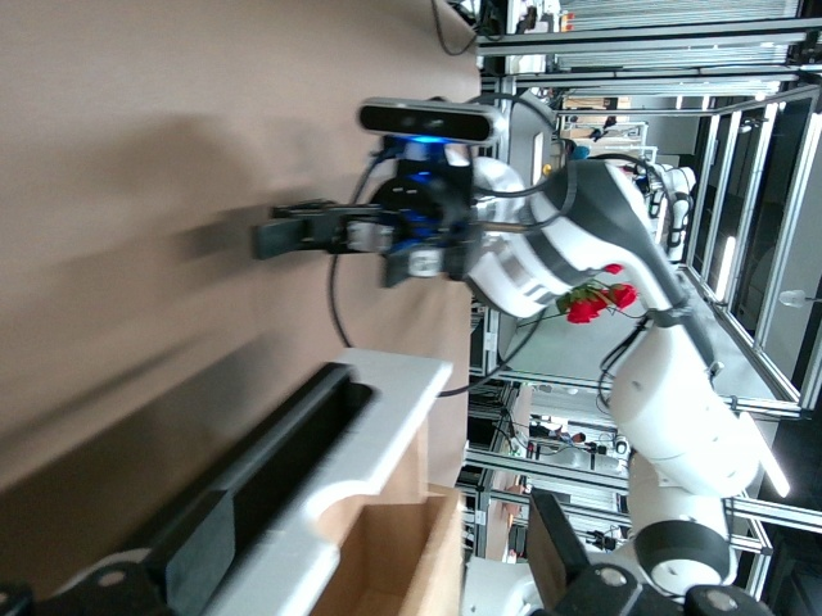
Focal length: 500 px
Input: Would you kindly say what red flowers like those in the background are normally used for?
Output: They are normally used for decoration or given as a gift.
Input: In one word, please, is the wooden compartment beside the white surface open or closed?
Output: Open
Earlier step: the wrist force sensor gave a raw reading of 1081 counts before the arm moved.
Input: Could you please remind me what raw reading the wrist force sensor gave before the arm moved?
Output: The wrist force sensor gave a raw reading of 1081 counts.
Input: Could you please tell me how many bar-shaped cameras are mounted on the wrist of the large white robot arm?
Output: There is one bar-shaped camera on its wrist.
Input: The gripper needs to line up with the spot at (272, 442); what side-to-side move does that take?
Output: left by 5.7 centimetres
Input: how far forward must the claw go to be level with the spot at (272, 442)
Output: approx. 6.9 centimetres
